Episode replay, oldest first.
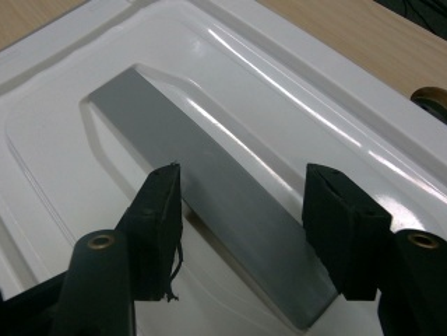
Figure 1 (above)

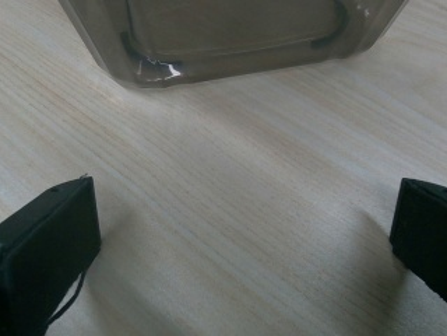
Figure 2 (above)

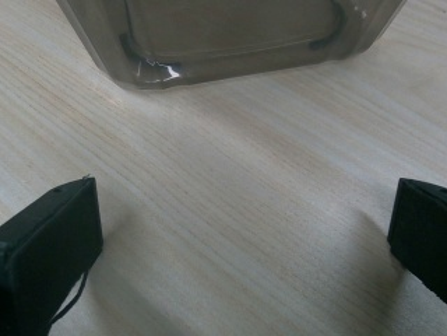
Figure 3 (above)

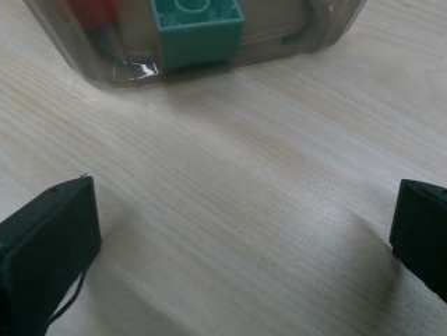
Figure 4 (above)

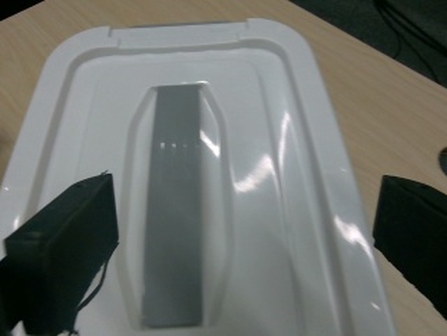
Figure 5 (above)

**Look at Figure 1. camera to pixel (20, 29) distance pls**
34.4 cm

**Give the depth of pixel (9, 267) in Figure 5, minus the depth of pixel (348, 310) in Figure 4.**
-3.1 cm

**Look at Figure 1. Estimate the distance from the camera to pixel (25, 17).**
35.3 cm

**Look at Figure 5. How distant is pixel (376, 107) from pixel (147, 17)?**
31.9 cm

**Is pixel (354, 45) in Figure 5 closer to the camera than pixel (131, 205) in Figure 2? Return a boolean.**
false

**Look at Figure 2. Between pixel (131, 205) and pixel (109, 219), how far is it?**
0.8 cm

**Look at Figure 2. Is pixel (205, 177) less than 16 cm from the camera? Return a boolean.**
true

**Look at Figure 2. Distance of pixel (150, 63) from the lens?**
12.7 cm

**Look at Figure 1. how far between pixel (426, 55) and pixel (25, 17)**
45.1 cm

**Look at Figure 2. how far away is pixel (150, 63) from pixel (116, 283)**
8.7 cm

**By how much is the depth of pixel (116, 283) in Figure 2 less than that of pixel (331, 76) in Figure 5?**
27.1 cm

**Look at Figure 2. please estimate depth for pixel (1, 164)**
10.9 cm

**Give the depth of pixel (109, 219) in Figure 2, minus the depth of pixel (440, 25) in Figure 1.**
-107.3 cm

